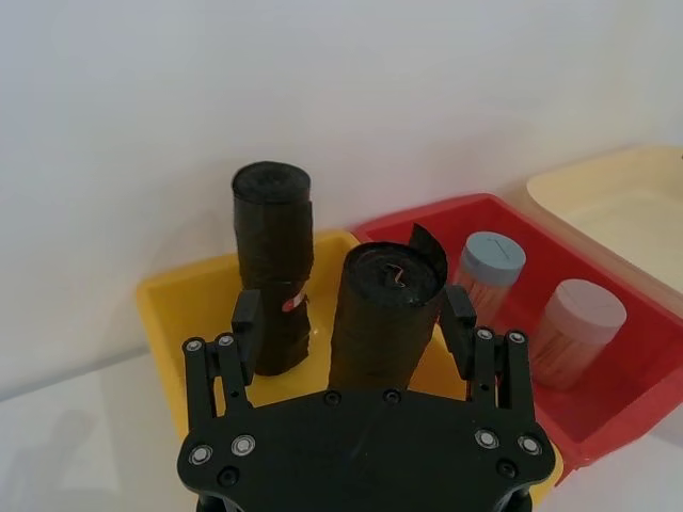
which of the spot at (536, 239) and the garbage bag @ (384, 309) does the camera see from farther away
the spot at (536, 239)
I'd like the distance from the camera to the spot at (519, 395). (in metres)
around 0.129 m
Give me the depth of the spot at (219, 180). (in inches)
around 11.0 in
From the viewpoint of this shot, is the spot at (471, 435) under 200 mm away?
yes
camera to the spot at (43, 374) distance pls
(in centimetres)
around 29.7 cm
